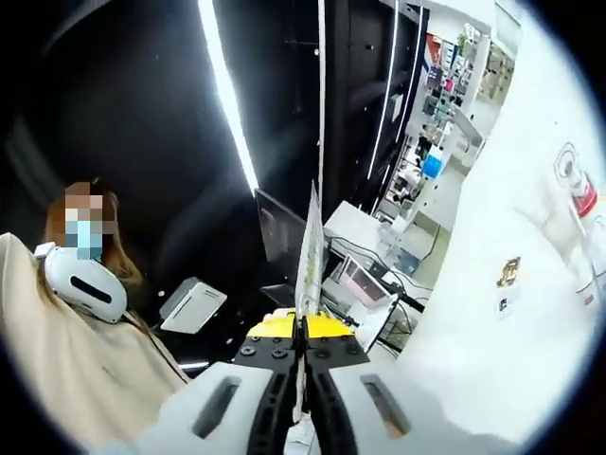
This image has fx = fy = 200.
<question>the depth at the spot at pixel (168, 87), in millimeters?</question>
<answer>1094</answer>
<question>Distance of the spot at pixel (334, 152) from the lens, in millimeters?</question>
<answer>3655</answer>
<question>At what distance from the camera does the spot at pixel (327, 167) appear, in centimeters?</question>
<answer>376.6</answer>
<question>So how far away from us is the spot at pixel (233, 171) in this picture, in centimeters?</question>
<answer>217.4</answer>
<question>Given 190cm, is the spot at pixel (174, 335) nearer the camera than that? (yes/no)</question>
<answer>No.</answer>
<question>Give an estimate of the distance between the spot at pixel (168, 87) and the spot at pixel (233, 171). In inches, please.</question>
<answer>49.4</answer>
